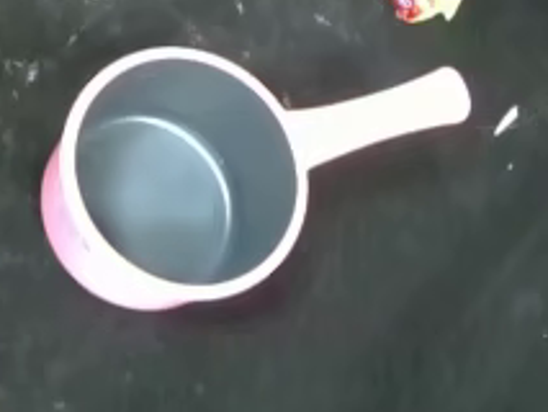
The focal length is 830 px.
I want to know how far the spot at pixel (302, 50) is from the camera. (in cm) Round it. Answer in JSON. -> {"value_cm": 38}
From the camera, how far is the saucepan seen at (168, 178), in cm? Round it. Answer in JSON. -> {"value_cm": 33}
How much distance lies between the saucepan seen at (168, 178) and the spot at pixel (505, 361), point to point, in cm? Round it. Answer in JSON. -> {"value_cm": 17}
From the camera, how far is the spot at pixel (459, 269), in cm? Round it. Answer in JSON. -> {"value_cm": 38}
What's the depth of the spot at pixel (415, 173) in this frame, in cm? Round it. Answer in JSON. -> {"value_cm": 39}
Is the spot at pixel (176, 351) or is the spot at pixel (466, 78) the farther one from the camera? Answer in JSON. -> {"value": "spot at pixel (466, 78)"}
